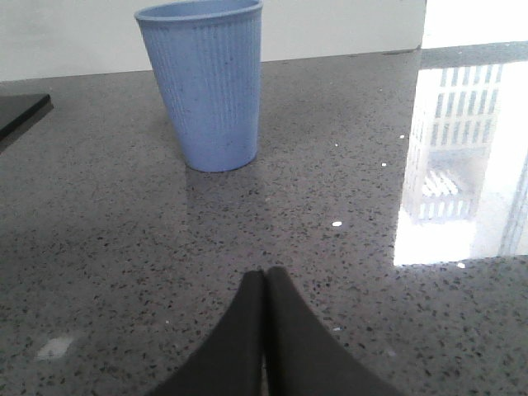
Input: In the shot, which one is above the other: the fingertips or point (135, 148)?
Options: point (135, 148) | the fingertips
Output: point (135, 148)
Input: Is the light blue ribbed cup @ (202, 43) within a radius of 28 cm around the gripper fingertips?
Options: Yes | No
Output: Yes
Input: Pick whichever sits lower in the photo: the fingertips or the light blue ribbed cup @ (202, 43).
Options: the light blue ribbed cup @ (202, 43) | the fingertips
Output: the fingertips
